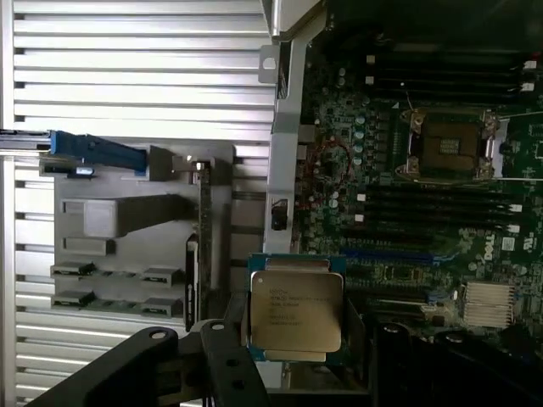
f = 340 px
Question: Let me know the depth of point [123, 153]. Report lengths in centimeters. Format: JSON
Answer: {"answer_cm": 30.8}

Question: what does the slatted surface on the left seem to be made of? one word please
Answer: metal

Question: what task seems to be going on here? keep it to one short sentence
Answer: it looks like a cpu is being installed on or removed from a computer motherboard.

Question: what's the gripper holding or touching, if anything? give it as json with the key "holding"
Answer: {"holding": "cpu"}

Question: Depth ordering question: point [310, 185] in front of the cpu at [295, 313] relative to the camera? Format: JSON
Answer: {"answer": false}

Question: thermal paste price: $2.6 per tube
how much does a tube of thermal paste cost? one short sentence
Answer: a tube of thermal paste costs $2.6.

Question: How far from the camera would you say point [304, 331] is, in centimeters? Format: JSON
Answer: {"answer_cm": 13.5}

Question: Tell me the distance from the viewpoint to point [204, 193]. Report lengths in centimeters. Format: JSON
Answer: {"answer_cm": 31.3}

